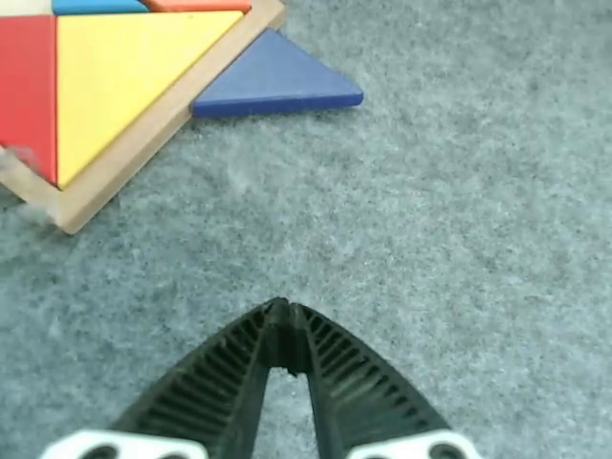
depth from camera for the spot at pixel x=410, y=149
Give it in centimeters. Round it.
17
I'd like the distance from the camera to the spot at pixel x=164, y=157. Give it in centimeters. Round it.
16
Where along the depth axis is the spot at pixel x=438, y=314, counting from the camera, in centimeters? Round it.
16
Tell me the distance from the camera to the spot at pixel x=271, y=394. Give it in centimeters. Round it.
14
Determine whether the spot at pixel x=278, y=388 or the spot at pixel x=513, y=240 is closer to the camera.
spot at pixel x=278, y=388
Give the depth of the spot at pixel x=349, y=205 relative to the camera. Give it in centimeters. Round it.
16
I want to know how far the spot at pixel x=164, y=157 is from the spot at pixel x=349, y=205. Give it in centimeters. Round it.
7
